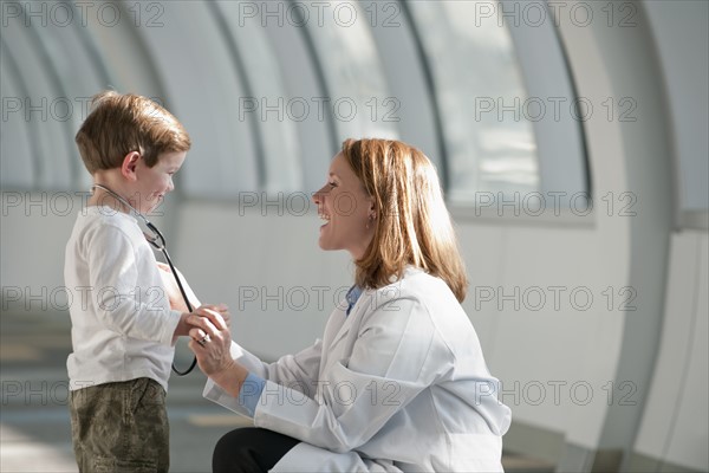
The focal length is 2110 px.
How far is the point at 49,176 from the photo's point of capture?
3478 centimetres

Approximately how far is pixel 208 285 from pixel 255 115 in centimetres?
209

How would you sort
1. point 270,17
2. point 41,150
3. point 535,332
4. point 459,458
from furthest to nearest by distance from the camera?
1. point 41,150
2. point 270,17
3. point 535,332
4. point 459,458

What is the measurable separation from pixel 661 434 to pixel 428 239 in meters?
4.20

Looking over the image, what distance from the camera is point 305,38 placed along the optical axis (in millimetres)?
17523

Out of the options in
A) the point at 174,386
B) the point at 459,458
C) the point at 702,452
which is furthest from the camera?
the point at 174,386

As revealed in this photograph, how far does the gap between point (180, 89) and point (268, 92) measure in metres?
0.94

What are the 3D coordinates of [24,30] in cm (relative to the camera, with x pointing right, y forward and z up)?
(-468, 2994, 292)

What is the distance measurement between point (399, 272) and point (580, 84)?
176 inches

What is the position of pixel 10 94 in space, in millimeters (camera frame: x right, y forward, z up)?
(-5772, 35403, 2386)

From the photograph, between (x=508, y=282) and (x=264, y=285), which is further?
(x=264, y=285)

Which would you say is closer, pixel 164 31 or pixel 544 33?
pixel 544 33

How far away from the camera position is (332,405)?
5.59 metres

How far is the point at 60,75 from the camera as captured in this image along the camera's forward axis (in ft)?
98.3

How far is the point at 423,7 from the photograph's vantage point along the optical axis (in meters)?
15.2

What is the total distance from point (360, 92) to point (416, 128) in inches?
78.5

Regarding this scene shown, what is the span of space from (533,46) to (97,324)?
670cm

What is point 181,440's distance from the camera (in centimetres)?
1133

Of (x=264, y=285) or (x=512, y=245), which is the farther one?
(x=264, y=285)

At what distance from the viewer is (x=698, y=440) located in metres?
9.50

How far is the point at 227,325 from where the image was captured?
5994 millimetres

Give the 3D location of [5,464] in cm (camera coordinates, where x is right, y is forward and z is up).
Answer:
(-166, 1006, -108)

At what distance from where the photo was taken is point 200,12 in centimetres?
1954
